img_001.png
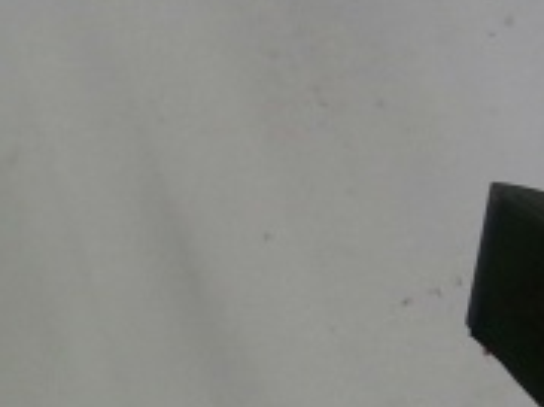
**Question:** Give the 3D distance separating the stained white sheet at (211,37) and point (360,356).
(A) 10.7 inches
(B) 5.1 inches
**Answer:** B

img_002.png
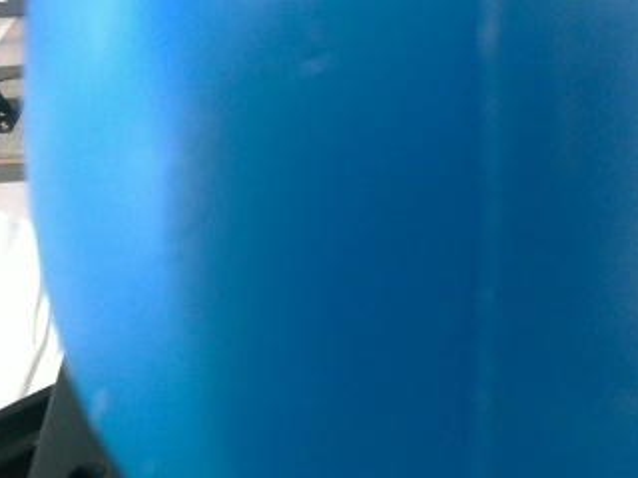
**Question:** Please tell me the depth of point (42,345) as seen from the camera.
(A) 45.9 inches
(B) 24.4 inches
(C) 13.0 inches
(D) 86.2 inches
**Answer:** C

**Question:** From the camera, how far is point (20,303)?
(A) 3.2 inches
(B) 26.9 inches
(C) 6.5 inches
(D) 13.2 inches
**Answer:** D

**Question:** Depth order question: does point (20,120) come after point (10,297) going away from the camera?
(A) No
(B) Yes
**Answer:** B

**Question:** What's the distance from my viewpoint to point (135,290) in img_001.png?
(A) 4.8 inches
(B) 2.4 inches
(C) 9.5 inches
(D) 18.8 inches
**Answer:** C

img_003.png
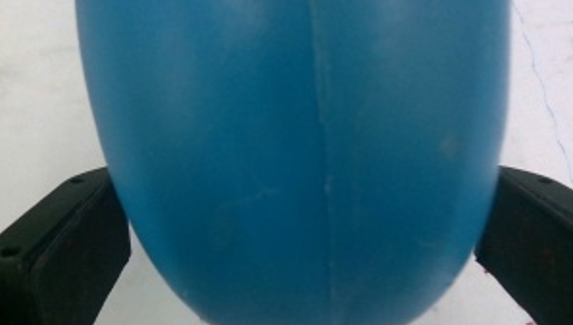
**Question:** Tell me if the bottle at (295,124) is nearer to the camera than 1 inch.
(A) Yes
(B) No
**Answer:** B

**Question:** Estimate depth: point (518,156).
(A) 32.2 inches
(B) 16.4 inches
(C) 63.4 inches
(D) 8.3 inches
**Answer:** D

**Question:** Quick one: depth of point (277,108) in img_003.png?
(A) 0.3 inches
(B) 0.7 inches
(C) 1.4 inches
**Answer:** C

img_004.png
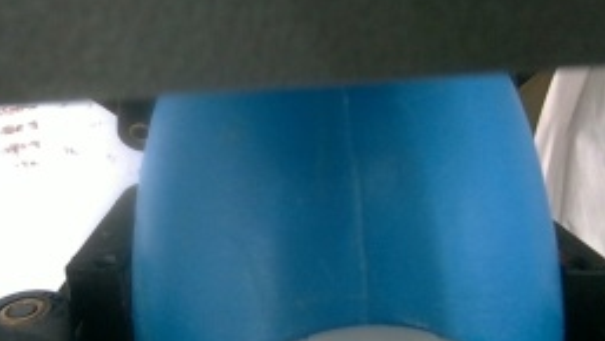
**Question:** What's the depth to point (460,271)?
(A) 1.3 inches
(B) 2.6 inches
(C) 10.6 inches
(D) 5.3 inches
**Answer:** B

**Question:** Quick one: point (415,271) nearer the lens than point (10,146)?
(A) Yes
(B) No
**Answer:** A

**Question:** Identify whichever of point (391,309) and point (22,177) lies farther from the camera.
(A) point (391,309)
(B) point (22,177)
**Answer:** B

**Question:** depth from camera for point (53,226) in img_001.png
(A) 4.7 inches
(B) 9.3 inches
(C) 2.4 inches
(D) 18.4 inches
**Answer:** B

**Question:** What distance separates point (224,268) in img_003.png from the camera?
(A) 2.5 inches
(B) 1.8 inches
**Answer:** B

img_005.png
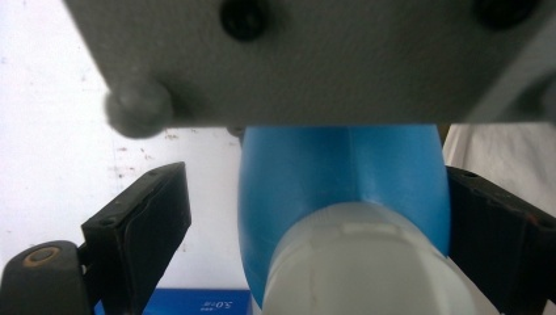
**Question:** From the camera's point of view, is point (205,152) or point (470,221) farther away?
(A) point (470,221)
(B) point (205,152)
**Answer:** B

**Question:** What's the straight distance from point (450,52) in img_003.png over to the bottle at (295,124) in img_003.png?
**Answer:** 0.6 inches.

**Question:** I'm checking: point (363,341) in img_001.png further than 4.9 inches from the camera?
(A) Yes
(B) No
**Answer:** A

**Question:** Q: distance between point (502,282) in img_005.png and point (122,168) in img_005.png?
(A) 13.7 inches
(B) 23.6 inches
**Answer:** A

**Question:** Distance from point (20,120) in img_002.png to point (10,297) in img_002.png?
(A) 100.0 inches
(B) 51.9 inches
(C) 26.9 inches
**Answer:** B

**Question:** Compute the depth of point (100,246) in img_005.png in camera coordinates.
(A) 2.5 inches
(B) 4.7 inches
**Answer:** A

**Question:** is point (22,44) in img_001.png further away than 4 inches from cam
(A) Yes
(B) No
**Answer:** A

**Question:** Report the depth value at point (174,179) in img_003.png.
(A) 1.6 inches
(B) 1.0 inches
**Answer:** A

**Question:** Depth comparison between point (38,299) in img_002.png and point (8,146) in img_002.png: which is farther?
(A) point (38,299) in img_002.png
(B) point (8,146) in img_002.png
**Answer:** B

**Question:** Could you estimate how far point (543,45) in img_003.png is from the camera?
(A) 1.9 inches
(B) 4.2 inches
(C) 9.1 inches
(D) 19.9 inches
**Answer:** C

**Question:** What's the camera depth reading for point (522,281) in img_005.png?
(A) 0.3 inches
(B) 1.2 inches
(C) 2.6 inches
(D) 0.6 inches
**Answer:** C

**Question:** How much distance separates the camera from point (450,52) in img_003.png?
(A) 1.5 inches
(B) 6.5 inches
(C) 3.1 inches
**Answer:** A

